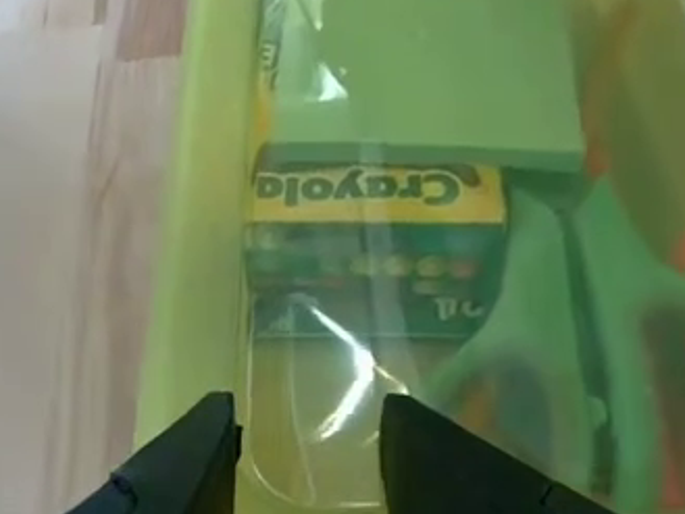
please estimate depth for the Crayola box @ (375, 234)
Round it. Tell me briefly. The camera sees the Crayola box @ (375, 234) at a depth of 7 in.
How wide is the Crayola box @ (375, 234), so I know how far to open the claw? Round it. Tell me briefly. A gripper closing on the Crayola box @ (375, 234) needs an opening of about 3 in.
